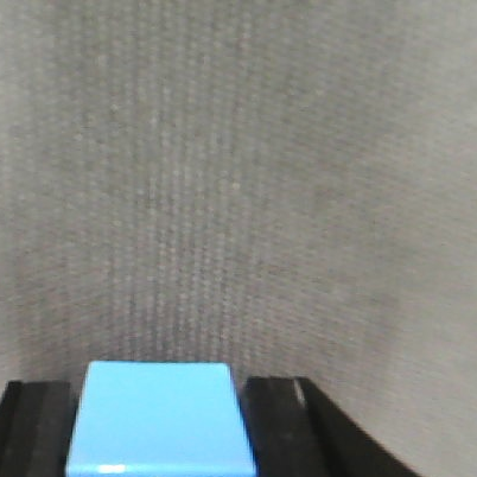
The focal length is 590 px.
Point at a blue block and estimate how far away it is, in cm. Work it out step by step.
Pixel: (160, 463)
Endpoints: (67, 465), (254, 465)
Apparent size = 254 − 67 = 187 px
Real size ≈ 2.7 cm
Depth = focal length × real size / apparent size = 590 × 2.7 / 187 = 8.5 cm
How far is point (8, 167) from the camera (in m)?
0.109
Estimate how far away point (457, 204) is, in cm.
11.2
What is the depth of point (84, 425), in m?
0.094
